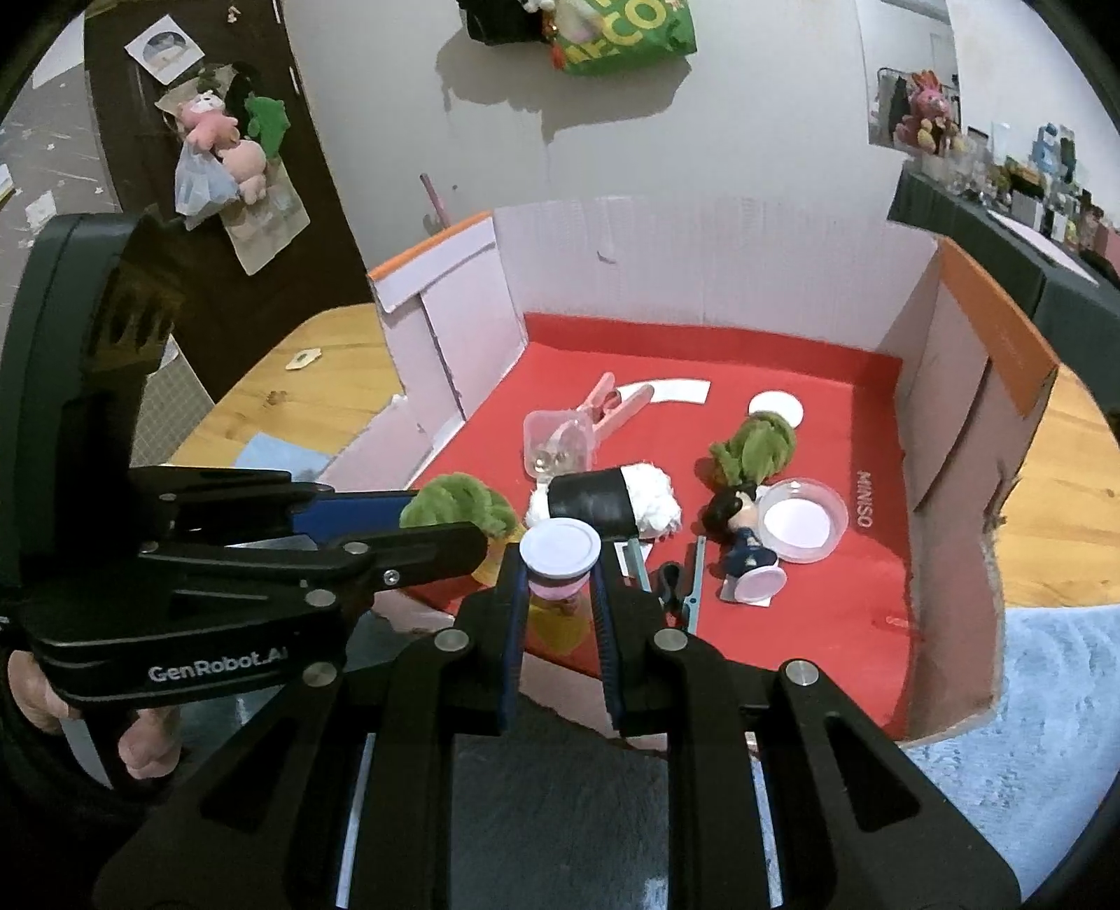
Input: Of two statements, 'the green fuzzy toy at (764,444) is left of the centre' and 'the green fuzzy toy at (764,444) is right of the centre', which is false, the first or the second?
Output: The first.
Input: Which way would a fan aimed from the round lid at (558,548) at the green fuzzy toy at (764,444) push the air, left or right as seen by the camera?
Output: Right.
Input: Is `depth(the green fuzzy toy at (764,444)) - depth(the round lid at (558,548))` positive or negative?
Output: Positive.
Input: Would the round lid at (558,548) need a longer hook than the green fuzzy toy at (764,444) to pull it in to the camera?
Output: No.
